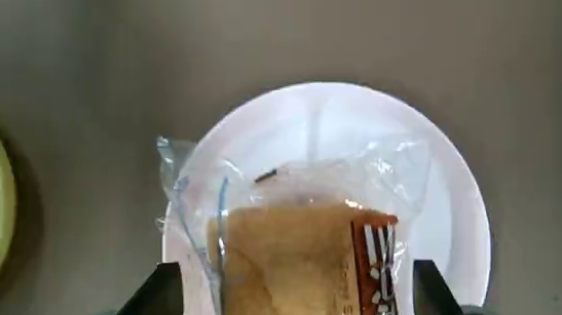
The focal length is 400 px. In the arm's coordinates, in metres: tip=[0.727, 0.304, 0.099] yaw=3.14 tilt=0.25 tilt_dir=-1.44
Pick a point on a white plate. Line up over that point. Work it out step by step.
White plate: at (445, 195)
Where the gripper would land: (301, 264)
Offset right in the image ≈ 0.078 m
Offset up in the image ≈ 0.022 m
Image right, in the arm's axes = (cos(yaw), sin(yaw)) = (cos(3.14), sin(3.14)) = (-1.000, 0.002)
Image up, in the arm's axes = (-sin(yaw), cos(yaw)) = (-0.002, -1.000)
Move = offset right * image right + offset up * image up = 0.078 * (-1.000, 0.002) + 0.022 * (-0.002, -1.000) = (-0.078, -0.022) m
Goal = tip + move = (0.727, 0.304) + (-0.078, -0.022) = (0.649, 0.282) m
Length of the move = sqrt((-0.078)^2 + (-0.022)^2) = 0.081 m
Lined up before moving (within 0.02 m)? 0.081 >= 0.02, so no
